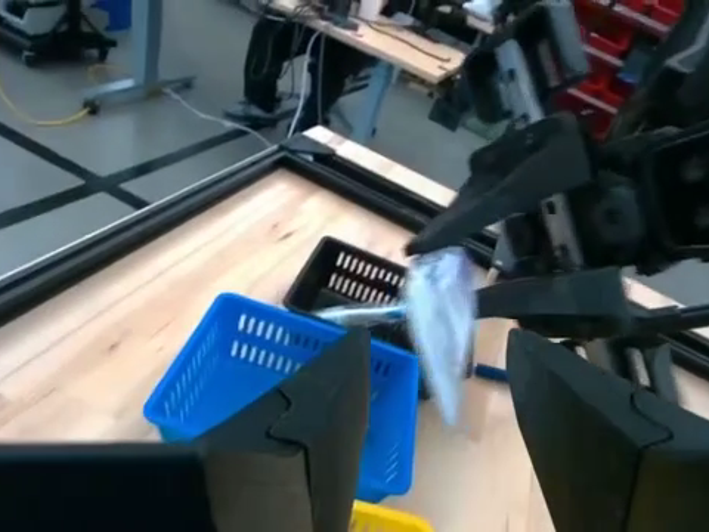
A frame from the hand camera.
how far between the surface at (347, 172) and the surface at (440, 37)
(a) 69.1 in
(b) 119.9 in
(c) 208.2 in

a

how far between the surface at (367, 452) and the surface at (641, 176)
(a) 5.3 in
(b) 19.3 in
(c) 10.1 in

c

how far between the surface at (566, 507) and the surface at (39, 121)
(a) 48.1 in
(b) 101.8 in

b

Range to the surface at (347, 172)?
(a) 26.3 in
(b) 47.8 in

a

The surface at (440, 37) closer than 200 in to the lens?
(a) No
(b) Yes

b

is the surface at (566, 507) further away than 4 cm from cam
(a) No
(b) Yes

b

